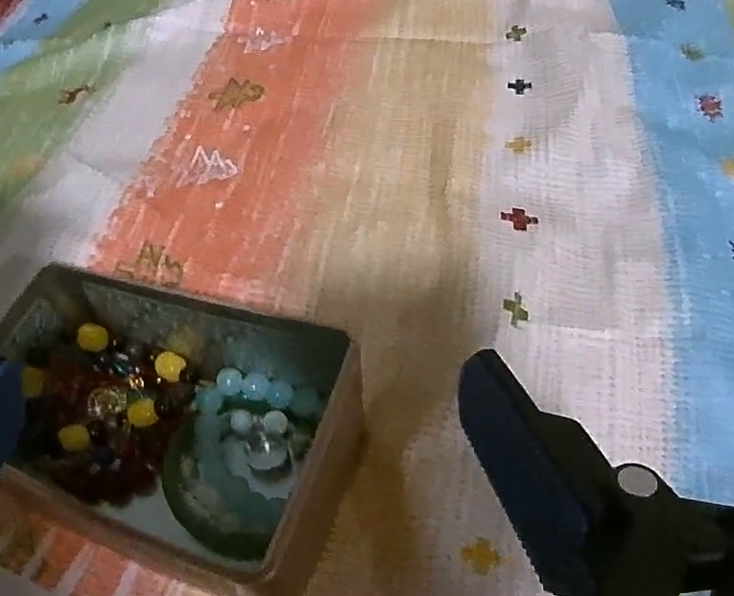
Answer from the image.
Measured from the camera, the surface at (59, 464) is 8.9 inches away.
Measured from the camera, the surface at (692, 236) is 11.3 inches away.
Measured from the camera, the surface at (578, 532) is 3.1 inches away.
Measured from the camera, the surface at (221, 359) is 9.7 inches away.
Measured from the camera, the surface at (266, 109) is 14.4 inches away.
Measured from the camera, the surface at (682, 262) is 11.0 inches away.
